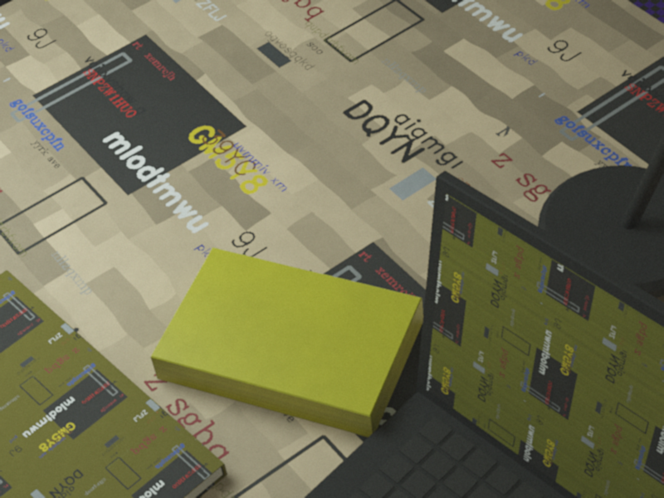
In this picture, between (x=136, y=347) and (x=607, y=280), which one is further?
(x=136, y=347)

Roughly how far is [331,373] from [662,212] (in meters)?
0.28

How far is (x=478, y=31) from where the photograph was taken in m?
1.21

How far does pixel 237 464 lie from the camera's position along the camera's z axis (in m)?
0.95

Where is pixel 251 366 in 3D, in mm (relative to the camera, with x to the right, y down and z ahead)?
(-54, 80, 964)

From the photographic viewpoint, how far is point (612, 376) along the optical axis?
31.64 inches

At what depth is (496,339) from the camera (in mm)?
865

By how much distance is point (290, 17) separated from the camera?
124.4cm

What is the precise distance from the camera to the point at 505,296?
838mm

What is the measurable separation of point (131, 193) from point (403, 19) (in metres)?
0.29

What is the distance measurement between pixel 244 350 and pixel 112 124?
0.956 ft

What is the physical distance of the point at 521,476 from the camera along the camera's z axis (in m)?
0.91

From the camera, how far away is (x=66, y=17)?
1272 mm

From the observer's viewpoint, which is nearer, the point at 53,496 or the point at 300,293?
the point at 53,496

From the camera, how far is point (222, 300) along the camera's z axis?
100.5cm

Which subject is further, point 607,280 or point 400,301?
point 400,301

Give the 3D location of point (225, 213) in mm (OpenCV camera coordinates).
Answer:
(-83, -27, 1097)

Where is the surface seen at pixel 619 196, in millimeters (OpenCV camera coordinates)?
(213, -39, 1049)

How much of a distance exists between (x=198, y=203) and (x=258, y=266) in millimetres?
109

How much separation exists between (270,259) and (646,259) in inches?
10.83

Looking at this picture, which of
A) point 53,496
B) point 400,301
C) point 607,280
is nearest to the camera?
point 607,280

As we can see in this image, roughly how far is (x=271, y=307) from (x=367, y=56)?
0.978ft

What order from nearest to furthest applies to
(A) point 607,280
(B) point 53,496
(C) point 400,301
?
1. (A) point 607,280
2. (B) point 53,496
3. (C) point 400,301
